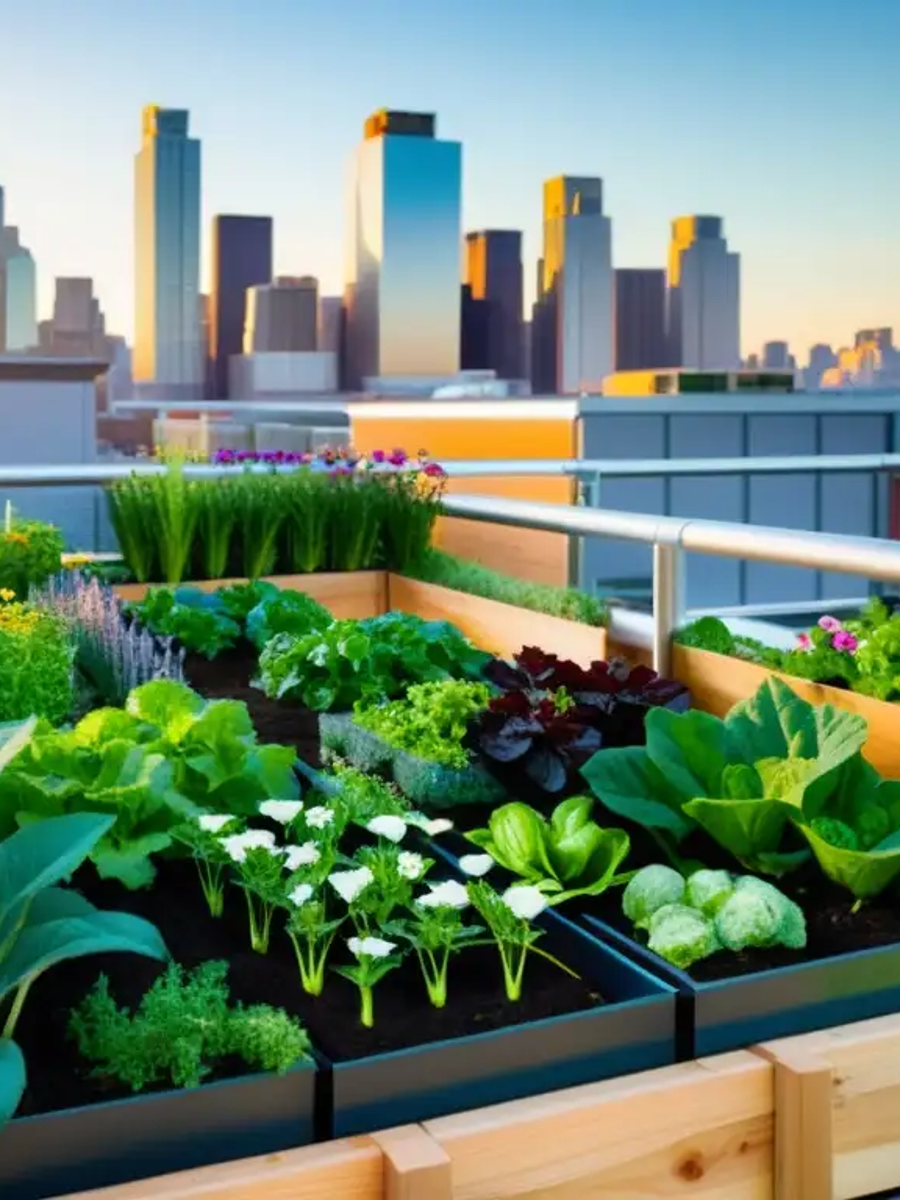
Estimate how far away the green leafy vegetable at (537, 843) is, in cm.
177.6
